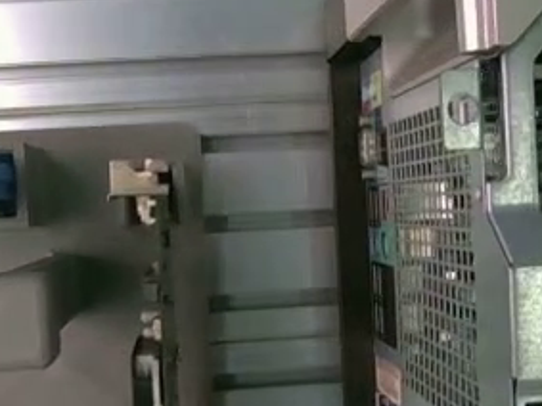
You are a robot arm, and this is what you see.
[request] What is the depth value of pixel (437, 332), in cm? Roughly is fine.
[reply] Approximately 28cm.
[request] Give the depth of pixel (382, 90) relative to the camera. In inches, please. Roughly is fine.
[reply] 13in, roughly.
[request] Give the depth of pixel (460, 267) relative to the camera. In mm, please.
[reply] 260mm, roughly.
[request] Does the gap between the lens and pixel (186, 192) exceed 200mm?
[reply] Yep.
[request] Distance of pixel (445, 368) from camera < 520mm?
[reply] Yep.
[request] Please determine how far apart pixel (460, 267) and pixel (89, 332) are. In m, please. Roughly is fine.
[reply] approx 0.19m
